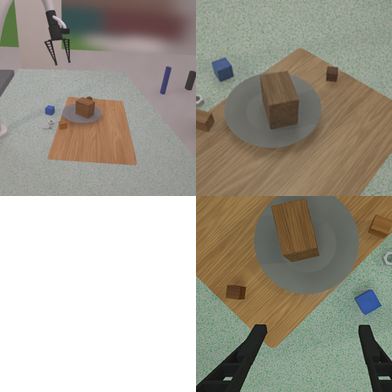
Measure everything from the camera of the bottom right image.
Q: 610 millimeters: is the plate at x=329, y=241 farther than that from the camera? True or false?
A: False
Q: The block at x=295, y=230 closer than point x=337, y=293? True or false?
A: True
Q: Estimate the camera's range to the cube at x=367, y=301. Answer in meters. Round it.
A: 0.34 meters
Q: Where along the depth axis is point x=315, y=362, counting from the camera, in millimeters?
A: 398 millimeters
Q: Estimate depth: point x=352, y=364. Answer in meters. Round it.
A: 0.38 meters
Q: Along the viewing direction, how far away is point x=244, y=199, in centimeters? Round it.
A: 42 centimeters
